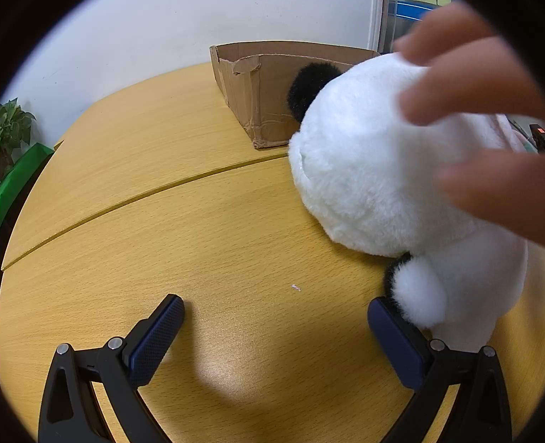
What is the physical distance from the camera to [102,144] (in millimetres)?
270

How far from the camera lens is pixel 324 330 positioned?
0.113 m

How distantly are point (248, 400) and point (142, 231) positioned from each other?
0.481ft

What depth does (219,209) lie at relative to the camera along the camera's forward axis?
171 mm

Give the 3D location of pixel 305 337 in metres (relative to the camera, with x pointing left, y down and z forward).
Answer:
(-0.019, 0.066, 0.111)

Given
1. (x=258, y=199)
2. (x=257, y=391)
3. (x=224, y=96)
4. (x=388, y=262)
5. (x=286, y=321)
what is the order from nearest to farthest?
(x=257, y=391) < (x=286, y=321) < (x=388, y=262) < (x=258, y=199) < (x=224, y=96)

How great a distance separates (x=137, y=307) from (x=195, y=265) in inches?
2.05

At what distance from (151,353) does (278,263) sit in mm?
95

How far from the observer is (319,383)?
93 mm

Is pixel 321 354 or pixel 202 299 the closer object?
pixel 321 354

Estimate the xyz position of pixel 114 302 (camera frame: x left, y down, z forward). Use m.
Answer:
(0.113, 0.056, 0.118)

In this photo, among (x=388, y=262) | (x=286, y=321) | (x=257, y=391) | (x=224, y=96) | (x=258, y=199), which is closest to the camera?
(x=257, y=391)

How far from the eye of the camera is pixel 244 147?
0.744 feet

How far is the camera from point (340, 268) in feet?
0.456

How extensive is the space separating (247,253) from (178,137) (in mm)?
195

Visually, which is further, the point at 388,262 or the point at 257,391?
the point at 388,262

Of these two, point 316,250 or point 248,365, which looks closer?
point 248,365

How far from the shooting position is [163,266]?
13.8 centimetres

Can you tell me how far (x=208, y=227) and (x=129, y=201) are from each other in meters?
0.096

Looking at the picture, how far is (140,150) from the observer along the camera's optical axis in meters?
0.237

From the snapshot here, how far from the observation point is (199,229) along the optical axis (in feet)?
0.521

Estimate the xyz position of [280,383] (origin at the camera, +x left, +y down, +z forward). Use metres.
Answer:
(-0.004, 0.087, 0.094)

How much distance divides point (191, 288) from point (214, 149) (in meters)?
0.155
